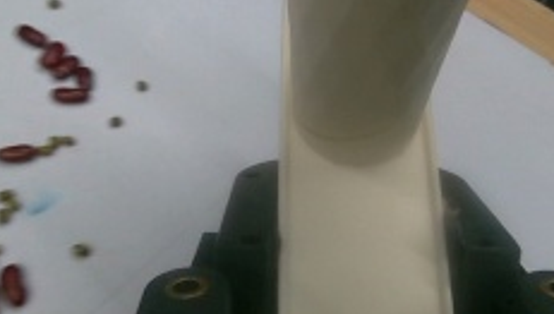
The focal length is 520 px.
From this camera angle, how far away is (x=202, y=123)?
0.240m

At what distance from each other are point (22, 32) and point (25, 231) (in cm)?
10.5

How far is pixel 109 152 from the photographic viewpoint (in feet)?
0.725

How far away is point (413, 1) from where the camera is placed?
0.072 meters

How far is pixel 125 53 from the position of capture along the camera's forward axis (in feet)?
0.847

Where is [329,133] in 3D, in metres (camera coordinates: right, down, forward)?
(0.010, -0.004, 0.096)

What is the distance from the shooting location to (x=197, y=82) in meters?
0.255

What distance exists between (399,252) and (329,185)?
0.017 metres

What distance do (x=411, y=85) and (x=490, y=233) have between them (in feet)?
0.091

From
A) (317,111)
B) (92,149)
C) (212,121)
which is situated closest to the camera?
(317,111)

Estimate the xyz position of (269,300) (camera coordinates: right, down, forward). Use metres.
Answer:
(-0.001, 0.022, 0.079)

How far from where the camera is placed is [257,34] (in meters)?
0.284

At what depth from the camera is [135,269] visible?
0.625 feet

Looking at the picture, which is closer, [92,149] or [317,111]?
[317,111]

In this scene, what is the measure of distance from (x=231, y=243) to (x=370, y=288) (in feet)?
0.076

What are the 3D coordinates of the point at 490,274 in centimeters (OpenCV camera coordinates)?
(3.2, 1.8, 7.5)

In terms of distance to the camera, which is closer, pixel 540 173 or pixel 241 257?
pixel 241 257

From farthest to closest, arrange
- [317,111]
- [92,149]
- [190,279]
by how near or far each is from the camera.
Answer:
1. [92,149]
2. [317,111]
3. [190,279]

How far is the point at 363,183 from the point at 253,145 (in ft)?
0.485

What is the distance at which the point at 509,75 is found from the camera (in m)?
0.304

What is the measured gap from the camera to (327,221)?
8.8cm

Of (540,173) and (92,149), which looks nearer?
(92,149)

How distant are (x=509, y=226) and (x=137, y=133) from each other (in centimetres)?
17.3
